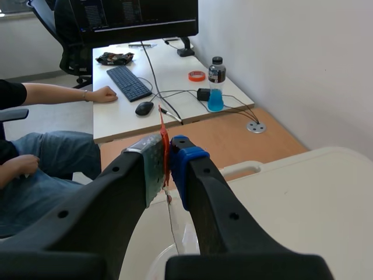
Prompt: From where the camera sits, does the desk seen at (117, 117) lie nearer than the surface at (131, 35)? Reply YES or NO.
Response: YES.

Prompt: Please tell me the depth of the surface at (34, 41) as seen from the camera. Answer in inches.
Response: About 100.1 in.

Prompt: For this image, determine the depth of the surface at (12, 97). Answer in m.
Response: Maybe 0.851 m.

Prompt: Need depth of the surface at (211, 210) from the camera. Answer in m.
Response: Around 0.069 m.

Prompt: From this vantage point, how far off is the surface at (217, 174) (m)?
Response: I'd say 0.090 m.

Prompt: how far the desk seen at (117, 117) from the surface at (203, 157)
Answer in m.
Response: ~0.923 m

